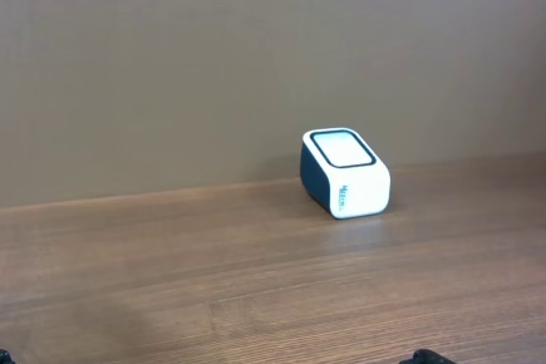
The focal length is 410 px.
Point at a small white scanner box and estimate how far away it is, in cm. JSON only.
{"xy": [345, 177], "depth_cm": 51.8}
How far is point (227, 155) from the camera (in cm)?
63.0
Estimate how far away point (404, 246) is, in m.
0.478
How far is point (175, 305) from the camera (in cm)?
39.3
